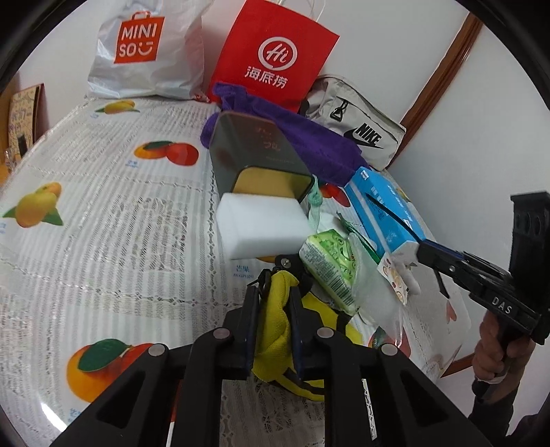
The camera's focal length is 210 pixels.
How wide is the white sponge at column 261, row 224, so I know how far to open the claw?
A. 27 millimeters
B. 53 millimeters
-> B.
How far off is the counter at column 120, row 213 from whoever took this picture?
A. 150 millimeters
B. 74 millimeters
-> A.
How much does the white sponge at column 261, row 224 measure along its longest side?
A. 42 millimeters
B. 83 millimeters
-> B.
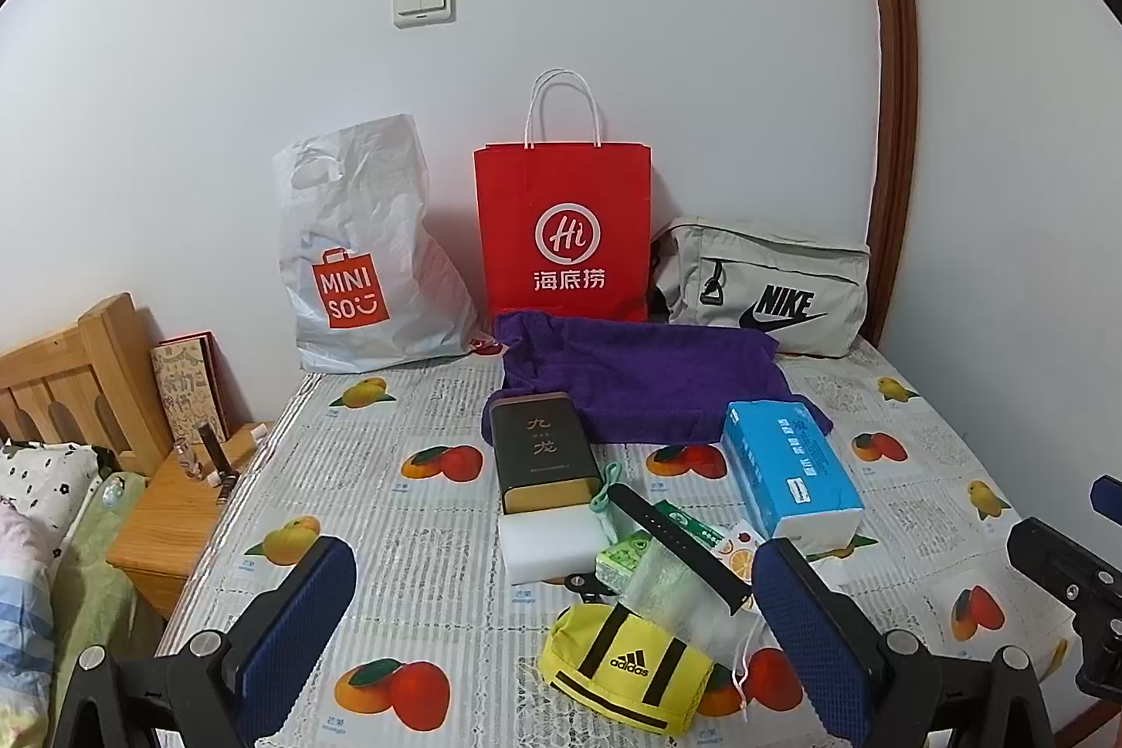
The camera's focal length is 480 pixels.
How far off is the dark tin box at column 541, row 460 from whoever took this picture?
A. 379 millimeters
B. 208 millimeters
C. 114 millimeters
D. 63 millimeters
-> A.
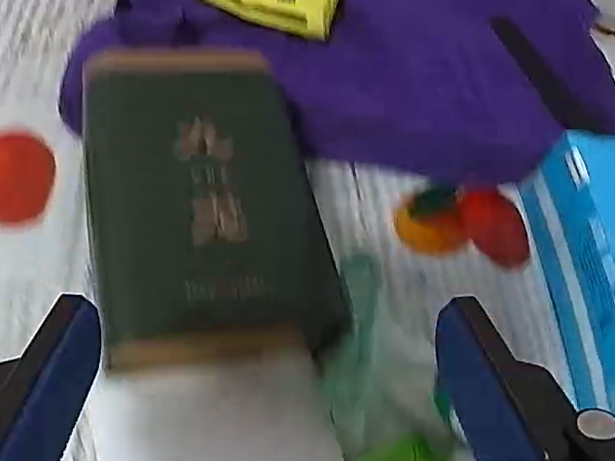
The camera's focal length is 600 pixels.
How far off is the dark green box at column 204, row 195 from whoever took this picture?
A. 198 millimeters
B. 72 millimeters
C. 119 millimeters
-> A.
